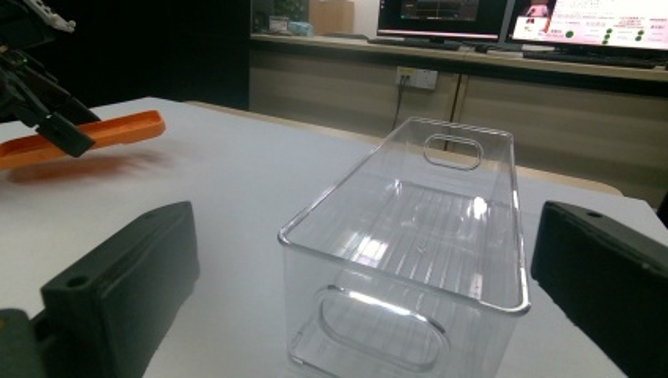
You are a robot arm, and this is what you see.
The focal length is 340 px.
Input: From the camera's viewpoint, is the point at (498, 90) closer in than the case at (118, 131)? True or false?
Output: false
Input: camera distance: the point at (567, 169) less than the point at (211, 151)? True or false?
Output: false
Input: What's the z-distance of the point at (90, 120) from the camera in meters? Tell me briefly.
Output: About 0.387 metres from the camera.
Input: So which is further, the point at (426, 205) or the point at (530, 317)? Tell me briefly.
Output: Farther: the point at (426, 205)
Input: From where this photo was taken, how far away is the point at (271, 279) in meters? Tell me briefly.
Output: 0.230 metres.
Input: Straight-line distance, the case at (118, 131) to the point at (211, 151) in meters? Tell me briefly.
Output: Around 0.102 metres, point to point.
